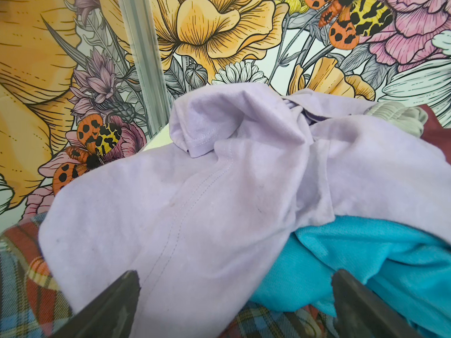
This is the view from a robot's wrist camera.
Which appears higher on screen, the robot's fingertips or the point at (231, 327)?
the robot's fingertips
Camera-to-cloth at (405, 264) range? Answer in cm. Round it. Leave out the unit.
12
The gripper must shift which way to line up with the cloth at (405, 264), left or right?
right
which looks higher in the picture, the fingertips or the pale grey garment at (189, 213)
the pale grey garment at (189, 213)
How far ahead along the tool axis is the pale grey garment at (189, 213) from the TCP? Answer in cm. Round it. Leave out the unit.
5
